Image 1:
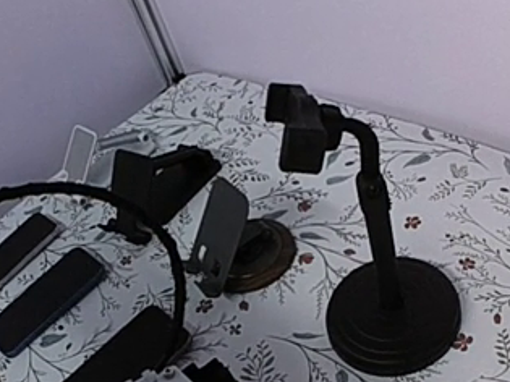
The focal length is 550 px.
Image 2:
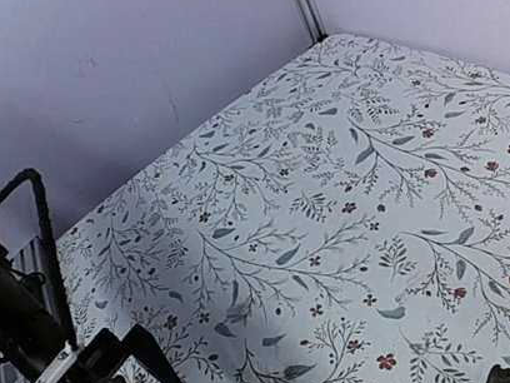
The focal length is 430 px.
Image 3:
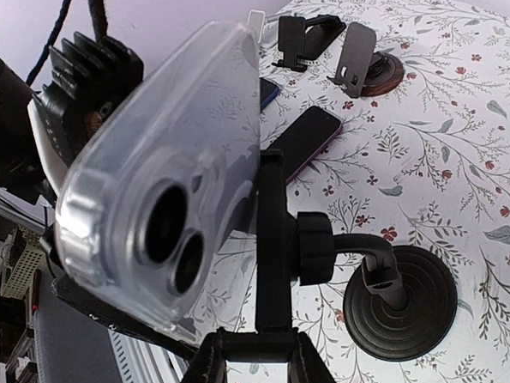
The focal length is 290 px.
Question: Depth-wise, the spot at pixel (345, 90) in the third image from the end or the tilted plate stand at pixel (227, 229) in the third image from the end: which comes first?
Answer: The nearer one is the tilted plate stand at pixel (227, 229) in the third image from the end.

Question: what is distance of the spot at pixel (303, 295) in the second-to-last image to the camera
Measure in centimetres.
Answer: It's 43.2 cm away.

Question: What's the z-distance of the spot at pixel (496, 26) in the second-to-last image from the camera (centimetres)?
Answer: It's 50.8 cm away.

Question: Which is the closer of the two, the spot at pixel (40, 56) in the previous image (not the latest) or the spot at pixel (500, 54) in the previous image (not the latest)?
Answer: The spot at pixel (500, 54) in the previous image (not the latest) is closer to the camera.

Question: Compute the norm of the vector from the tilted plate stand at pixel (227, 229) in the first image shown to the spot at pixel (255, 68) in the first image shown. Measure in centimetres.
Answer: Roughly 37.6 cm in a straight line.

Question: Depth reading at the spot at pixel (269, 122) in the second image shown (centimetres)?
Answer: Approximately 69.7 cm.

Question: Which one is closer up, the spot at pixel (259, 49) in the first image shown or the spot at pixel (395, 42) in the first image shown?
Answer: The spot at pixel (395, 42) in the first image shown.

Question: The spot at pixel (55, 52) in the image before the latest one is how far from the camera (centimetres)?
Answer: Approximately 66.8 cm.

